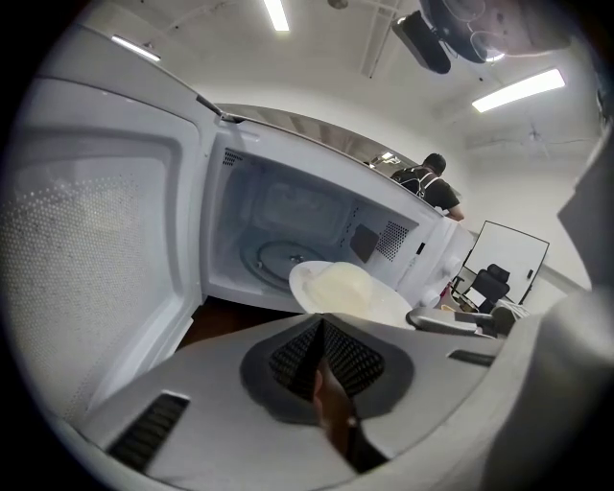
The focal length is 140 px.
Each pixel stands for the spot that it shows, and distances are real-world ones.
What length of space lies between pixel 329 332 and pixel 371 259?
0.22 meters

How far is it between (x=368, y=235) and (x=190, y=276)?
0.32 meters

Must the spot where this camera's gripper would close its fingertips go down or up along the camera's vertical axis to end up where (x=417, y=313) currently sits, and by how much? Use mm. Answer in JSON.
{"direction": "down", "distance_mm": 28}

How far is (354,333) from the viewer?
0.08 meters

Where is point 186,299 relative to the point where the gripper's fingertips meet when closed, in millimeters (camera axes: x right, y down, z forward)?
(-147, 8, 13)

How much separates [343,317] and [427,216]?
0.631 feet

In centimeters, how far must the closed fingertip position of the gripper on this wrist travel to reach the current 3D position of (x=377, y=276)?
18.5

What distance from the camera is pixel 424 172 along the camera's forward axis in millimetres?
710

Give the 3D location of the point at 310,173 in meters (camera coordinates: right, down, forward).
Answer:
(-0.003, -0.069, 0.132)

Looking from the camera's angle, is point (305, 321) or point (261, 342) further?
point (305, 321)

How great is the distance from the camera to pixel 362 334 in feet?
0.24

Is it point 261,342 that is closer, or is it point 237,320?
point 261,342

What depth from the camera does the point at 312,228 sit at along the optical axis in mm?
408

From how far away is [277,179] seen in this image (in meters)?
0.34

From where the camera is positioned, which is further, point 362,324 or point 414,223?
point 414,223

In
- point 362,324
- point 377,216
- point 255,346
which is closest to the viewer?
point 255,346

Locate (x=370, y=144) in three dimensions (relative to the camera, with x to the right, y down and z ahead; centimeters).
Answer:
(97.1, -169.2, 208.5)

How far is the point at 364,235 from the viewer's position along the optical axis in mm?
323

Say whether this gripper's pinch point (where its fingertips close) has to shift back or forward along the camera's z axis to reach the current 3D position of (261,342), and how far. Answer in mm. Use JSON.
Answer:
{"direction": "back", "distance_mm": 45}

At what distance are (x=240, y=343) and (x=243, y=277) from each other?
17.7 centimetres

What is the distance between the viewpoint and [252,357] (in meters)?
0.05

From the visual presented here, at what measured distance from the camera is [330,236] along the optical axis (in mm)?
423

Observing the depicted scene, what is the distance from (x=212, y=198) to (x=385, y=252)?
273mm

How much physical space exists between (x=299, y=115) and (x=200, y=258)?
2629mm

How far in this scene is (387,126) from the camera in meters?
1.73

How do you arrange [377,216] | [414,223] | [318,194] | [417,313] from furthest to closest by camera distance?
[318,194]
[377,216]
[414,223]
[417,313]

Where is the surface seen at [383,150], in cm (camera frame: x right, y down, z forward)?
(118.9, -160.4, 208.4)
